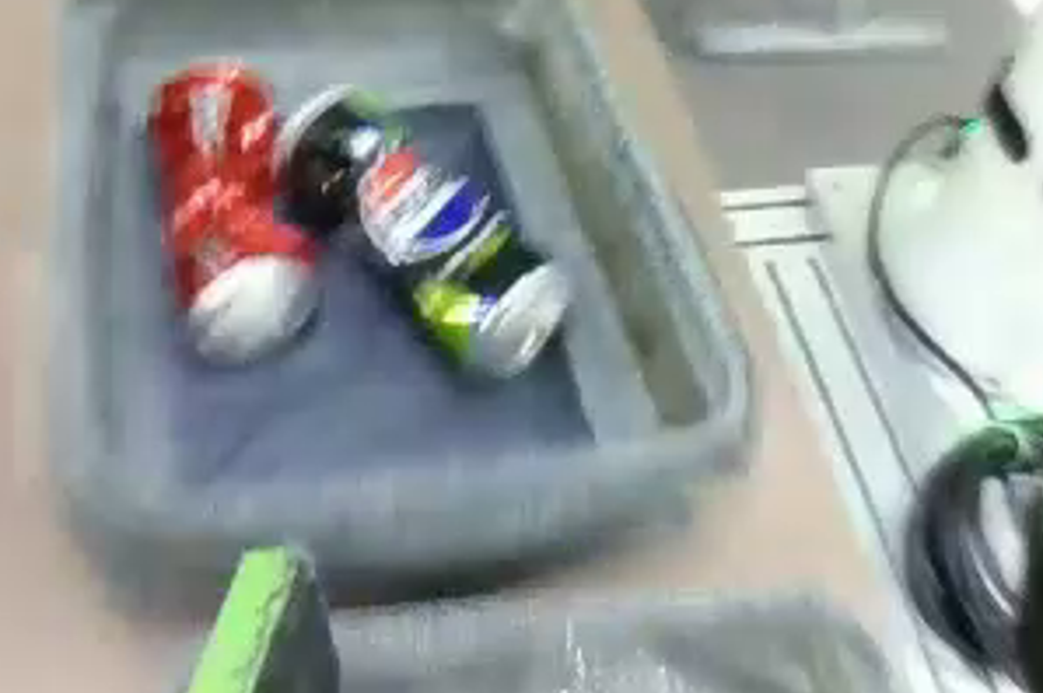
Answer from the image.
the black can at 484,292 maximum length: 139 mm
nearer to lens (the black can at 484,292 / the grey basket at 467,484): The grey basket
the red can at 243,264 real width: 54 mm
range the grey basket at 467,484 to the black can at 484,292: 117 mm
